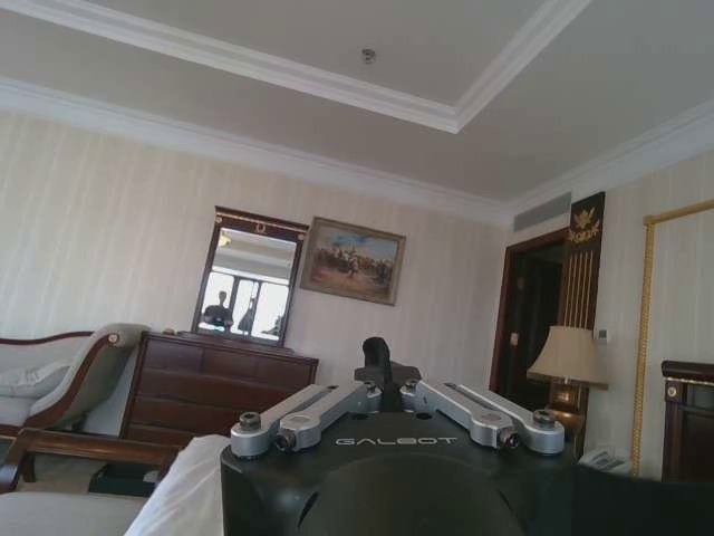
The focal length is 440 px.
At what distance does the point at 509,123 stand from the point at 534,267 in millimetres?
1481

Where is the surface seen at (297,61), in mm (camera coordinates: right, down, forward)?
(-370, -1276, 2649)

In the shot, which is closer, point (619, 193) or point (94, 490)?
point (94, 490)

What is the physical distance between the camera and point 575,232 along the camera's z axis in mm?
3065

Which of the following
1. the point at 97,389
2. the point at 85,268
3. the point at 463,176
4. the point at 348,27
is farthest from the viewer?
the point at 463,176

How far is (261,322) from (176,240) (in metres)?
0.898

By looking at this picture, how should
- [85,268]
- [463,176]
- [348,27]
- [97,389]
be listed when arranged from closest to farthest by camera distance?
1. [348,27]
2. [97,389]
3. [85,268]
4. [463,176]

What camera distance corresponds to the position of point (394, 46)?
236.3 centimetres

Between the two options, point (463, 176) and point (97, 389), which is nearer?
point (97, 389)

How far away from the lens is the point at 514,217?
3.954 metres

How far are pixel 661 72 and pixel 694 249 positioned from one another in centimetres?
88.1

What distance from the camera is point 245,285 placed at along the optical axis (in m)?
3.424

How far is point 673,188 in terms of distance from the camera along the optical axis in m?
2.393

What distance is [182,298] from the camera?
10.924 feet

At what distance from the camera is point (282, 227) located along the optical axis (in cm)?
348.3

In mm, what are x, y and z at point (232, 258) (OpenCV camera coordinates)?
(-976, -118, 3416)

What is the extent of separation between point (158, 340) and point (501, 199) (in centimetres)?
299.1

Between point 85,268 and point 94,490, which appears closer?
point 94,490

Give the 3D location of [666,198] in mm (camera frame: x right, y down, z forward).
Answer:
(1698, -417, 2418)

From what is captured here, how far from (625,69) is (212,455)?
2.425m

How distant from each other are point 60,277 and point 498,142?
3.226 metres

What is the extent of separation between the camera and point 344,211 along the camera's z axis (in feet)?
12.137

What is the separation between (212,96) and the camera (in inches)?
117.08
